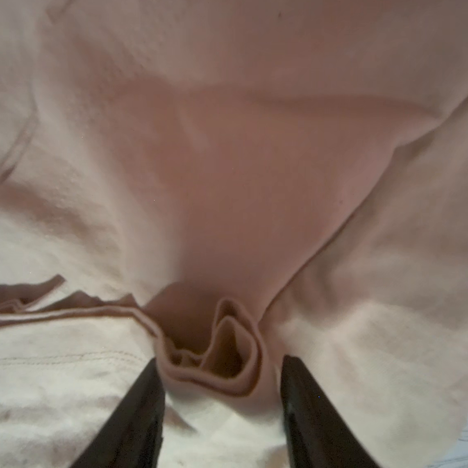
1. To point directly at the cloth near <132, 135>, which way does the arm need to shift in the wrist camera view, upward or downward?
up
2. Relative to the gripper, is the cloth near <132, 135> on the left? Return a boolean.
True
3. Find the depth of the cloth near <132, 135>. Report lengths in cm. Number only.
9
